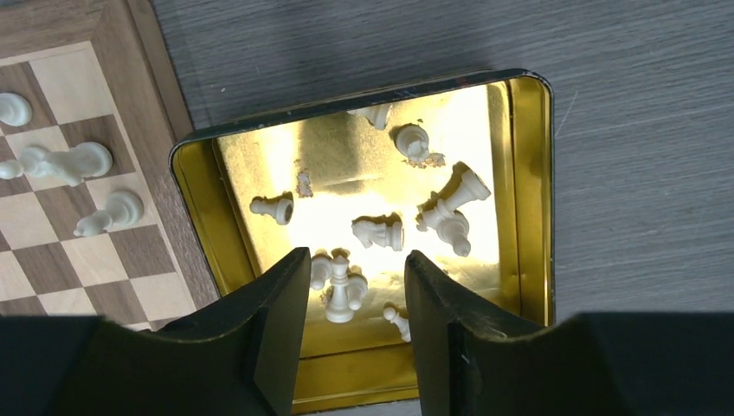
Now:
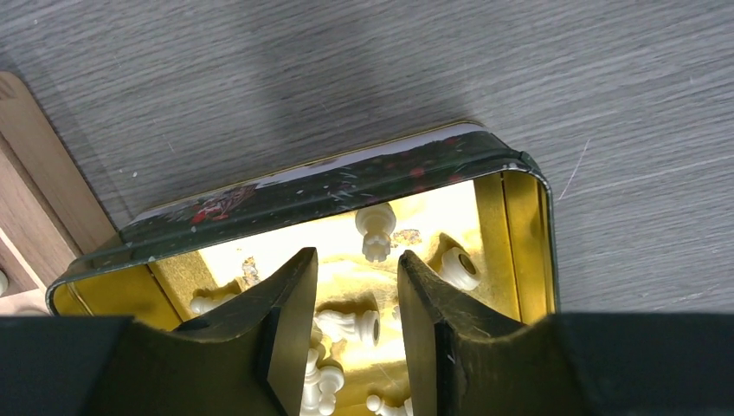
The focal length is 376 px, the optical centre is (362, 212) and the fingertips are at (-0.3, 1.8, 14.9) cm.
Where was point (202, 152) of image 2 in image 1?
[282, 75]
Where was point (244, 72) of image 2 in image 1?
[326, 14]
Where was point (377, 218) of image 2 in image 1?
[413, 135]
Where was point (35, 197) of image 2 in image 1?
[154, 91]
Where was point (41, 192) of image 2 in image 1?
[157, 89]
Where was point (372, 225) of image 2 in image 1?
[412, 139]
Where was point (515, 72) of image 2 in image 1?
[526, 34]
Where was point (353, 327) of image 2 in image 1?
[384, 233]
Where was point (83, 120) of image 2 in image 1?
[191, 41]
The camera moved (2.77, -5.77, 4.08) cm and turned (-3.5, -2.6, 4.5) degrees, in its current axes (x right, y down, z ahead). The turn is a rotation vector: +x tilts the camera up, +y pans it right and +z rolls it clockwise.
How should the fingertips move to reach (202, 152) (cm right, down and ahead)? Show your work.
Match in image 1: (282, 75)
Lens distortion: small
Corrected for the turn = (282, 75) rotated by (3.5, 2.6, -4.5) degrees = (286, 56)
Disparity in y = 56 − 152 = -96 px
Pixels from centre = 56 − 212 = -156 px
Depth = (focal length × move down − pixels from centre × move ahead) ÷ disparity = (376 × (-5.77) − (-156) × 4.08) ÷ (-96) = (-2169.52 − (-636.48)) ÷ (-96) = -1533.04 ÷ (-96) = 16.0 cm
Right of the camera = (x − centre x) × depth ÷ focal length = (202 − 362) × 16.0 ÷ 376 = -6.8 cm
Down from the camera = (y − centre y) × depth ÷ focal length = (152 − 212) × 16.0 ÷ 376 = -2.6 cm
Offset = (right, down, depth) − fingertips = (-6.8, -2.6, 16.0) − (-0.3, 1.8, 14.9) = (-6.5, -4.4, 1.1) cm
Between the fingers? no
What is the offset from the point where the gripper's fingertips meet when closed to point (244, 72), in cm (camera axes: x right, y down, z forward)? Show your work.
Match in image 1: (326, 14)
Lens distortion: small
Corrected for the turn = (326, 14) rotated by (3.5, 2.6, -4.5) degrees = (325, -12)
Disparity in y = -12 − 72 = -84 px
Pixels from centre = -12 − 212 = -224 px
Depth = (focal length × move down − pixels from centre × move ahead) ÷ disparity = (376 × (-5.77) − (-224) × 4.08) ÷ (-84) = (-2169.52 − (-913.92)) ÷ (-84) = -1255.6 ÷ (-84) = 14.9 cm
Right of the camera = (x − centre x) × depth ÷ focal length = (244 − 362) × 14.9 ÷ 376 = -4.7 cm
Down from the camera = (y − centre y) × depth ÷ focal length = (72 − 212) × 14.9 ÷ 376 = -5.5 cm
Offset = (right, down, depth) − fingertips = (-4.7, -5.5, 14.9) − (-0.3, 1.8, 14.9) = (-4.4, -7.3, 0.0) cm
Between the fingers? no
